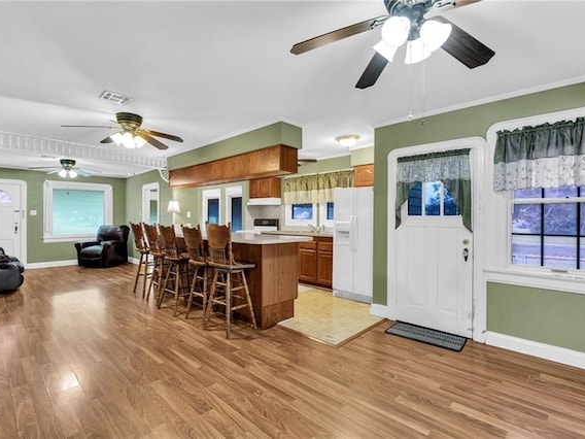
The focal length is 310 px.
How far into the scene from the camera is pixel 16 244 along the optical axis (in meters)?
6.98

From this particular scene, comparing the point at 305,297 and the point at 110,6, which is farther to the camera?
the point at 305,297

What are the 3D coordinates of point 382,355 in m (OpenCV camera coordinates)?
(0.82, 1.25, 2.84)

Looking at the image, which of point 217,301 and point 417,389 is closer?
point 417,389

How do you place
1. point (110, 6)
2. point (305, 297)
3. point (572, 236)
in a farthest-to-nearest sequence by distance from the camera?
point (305, 297)
point (572, 236)
point (110, 6)

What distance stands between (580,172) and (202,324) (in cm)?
390

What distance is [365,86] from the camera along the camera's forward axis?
2.09 metres

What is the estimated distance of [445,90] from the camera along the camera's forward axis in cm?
297

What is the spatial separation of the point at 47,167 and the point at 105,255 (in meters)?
2.36

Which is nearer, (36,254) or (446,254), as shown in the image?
(446,254)

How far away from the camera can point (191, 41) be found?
212 centimetres

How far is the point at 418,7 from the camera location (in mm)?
1557

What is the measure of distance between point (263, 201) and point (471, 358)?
4.25 meters

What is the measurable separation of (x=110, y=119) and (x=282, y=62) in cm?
249

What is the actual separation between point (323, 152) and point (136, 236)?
3.58 m

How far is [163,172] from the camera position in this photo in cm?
681

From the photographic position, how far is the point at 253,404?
2049 millimetres

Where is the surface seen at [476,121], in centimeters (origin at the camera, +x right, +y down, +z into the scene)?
(190, -102, 322)

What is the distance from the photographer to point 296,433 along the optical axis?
1.79 m

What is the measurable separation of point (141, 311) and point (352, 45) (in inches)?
152

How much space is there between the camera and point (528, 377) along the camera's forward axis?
2507 mm

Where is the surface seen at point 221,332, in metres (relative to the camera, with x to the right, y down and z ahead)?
(-0.77, 1.22, 3.28)

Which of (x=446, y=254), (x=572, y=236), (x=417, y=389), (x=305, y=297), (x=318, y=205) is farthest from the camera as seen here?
(x=318, y=205)
